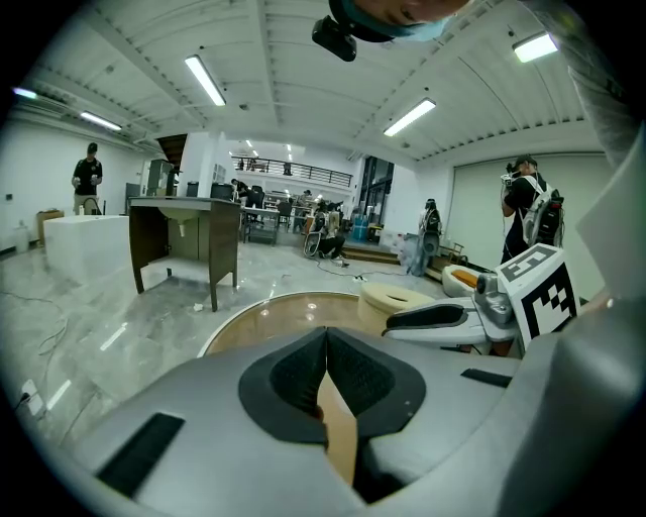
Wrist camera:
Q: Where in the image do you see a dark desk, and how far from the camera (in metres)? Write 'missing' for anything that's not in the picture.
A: <187, 237>, 1.15 meters
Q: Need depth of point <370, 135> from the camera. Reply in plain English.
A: The depth is 2.95 meters.
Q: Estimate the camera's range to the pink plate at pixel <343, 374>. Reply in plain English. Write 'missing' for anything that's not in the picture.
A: missing
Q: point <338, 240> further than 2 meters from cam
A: yep
